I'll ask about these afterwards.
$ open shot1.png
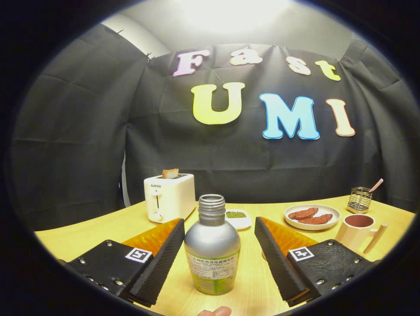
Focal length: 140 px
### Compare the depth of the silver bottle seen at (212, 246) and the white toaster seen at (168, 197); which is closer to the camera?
silver bottle

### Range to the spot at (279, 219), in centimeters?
40.9

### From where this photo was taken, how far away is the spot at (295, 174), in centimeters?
62.2

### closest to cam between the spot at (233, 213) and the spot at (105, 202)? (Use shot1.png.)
spot at (233, 213)

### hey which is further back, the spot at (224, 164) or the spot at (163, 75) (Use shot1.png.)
spot at (163, 75)

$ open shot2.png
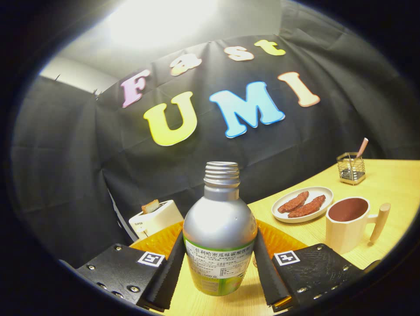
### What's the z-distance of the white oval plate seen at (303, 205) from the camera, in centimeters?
36.7

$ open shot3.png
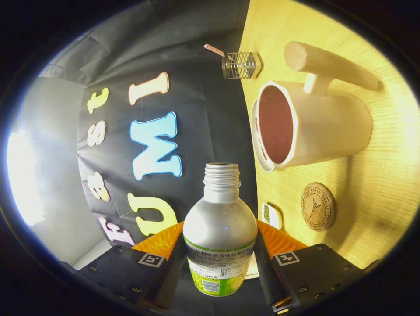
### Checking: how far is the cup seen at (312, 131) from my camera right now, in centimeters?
7.3

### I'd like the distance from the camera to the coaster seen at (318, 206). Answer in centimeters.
15.9

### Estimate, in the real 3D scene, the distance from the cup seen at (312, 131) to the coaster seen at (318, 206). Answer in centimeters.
16.7

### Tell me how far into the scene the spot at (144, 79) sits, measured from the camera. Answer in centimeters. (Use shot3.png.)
65.8

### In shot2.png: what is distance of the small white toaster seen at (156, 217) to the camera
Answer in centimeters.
37.3

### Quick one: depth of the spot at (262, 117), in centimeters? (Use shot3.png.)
13.0

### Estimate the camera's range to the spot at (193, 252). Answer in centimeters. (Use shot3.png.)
9.3

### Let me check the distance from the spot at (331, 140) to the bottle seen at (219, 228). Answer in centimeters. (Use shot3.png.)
10.8

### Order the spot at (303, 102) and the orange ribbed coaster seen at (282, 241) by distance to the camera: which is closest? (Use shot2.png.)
orange ribbed coaster seen at (282, 241)

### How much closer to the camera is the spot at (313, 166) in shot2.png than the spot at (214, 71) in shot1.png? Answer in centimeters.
17.8

